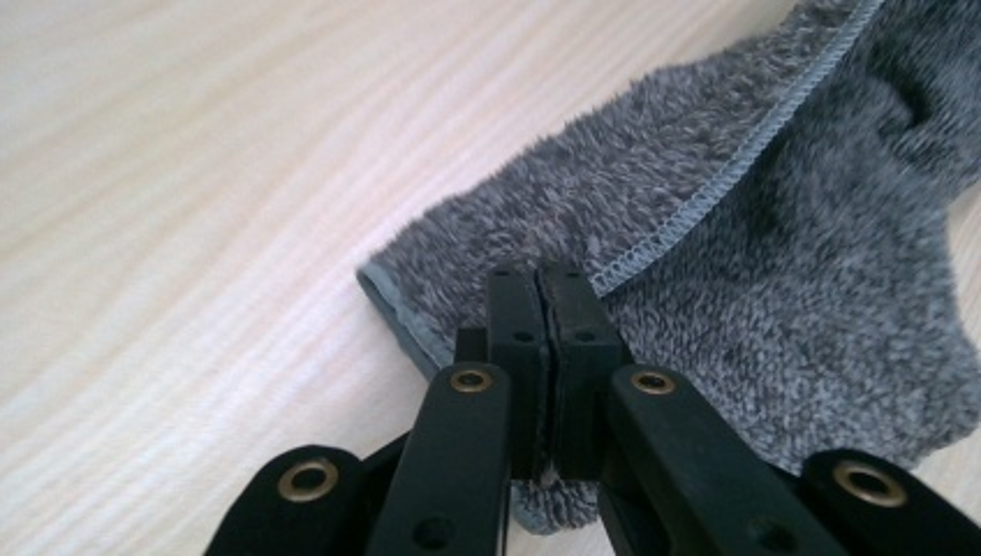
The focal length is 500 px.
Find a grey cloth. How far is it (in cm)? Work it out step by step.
Position in the image: (836, 140)
Edges: (399, 235), (945, 235)
Apparent size = 945 - 399 = 546 px
Actual size ≈ 19.4 cm
Depth = focal length * actual size / apparent size = 500 * 19.4 / 546 = 17.8 cm
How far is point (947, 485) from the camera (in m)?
0.142
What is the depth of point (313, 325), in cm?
16.6
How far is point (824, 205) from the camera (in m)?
0.181
